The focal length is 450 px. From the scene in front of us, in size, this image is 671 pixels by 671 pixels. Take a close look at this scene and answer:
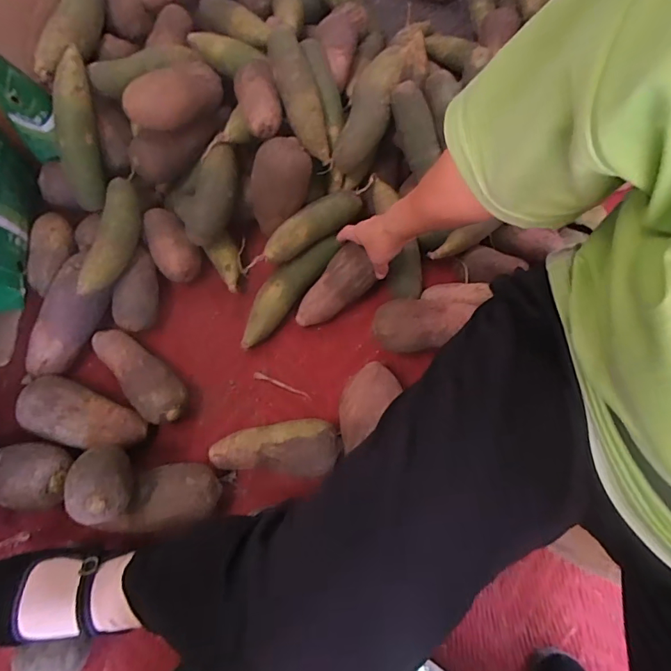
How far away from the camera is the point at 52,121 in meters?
0.666

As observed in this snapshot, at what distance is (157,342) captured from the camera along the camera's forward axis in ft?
2.305

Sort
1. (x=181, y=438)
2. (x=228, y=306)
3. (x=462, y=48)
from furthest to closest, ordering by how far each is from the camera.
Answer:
(x=462, y=48) → (x=228, y=306) → (x=181, y=438)

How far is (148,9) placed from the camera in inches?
30.82

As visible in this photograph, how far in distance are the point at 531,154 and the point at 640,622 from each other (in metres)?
0.353

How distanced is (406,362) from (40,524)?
1.852 ft

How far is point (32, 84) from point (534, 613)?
100.8 centimetres

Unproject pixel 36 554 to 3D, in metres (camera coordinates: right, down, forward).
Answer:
(-0.343, 0.252, 0.513)

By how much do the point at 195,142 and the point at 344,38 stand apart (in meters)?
0.310

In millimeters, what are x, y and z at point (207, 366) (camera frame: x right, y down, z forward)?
(-201, 49, 703)

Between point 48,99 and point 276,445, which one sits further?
point 48,99

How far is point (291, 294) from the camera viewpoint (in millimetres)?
696

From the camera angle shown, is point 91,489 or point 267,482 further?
point 267,482

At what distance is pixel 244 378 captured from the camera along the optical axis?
689 millimetres

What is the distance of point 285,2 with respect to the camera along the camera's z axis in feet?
2.747

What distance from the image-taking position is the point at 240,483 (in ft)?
2.036

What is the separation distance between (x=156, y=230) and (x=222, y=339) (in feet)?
0.646

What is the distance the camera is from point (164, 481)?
1.860 feet

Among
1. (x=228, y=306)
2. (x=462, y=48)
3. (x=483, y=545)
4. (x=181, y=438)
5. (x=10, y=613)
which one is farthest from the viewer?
(x=462, y=48)

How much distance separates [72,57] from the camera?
635 millimetres

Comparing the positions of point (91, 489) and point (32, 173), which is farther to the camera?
point (32, 173)

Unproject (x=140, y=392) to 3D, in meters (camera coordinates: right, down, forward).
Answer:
(-0.266, 0.078, 0.609)

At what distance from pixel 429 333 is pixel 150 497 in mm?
422
